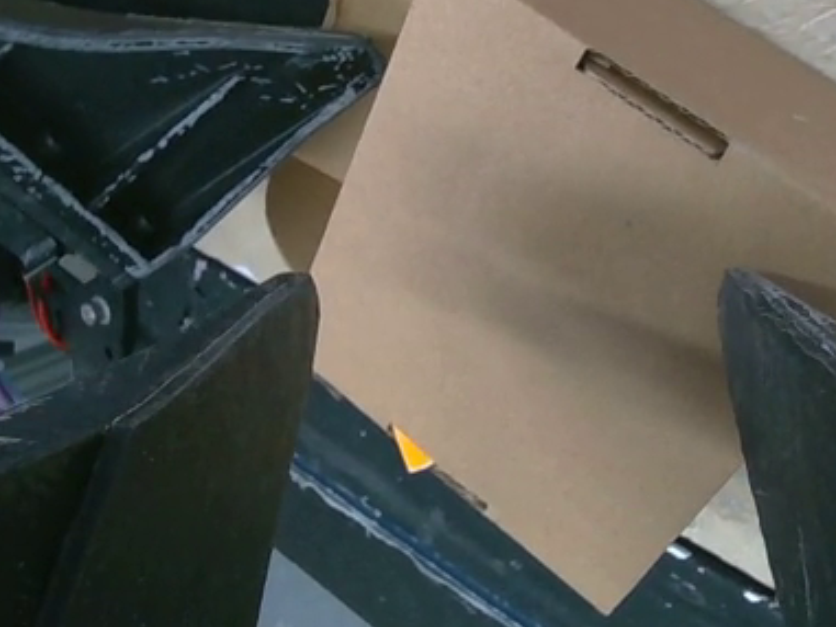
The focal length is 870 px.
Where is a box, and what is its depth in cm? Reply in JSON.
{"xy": [584, 143], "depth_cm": 15.9}
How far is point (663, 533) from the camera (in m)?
0.176
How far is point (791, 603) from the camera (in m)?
0.113
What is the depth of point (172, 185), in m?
0.221
